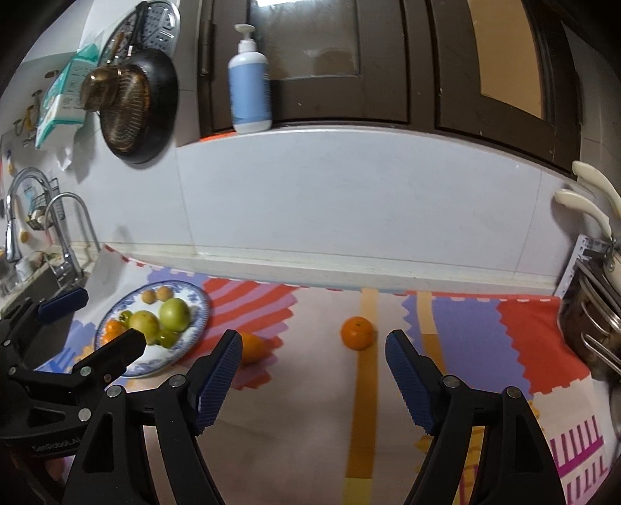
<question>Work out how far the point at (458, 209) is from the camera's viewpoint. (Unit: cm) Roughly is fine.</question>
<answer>The depth is 28 cm.</answer>
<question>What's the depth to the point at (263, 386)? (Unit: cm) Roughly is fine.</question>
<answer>Close to 24 cm.</answer>
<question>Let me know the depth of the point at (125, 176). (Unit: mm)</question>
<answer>Estimated at 353 mm.</answer>
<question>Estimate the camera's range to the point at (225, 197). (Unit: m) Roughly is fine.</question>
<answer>Roughly 0.35 m from the viewpoint.</answer>
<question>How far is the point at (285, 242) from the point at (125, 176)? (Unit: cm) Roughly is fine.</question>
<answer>Around 38 cm, point to point.</answer>
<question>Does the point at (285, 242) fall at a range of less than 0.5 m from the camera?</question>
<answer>Yep.</answer>
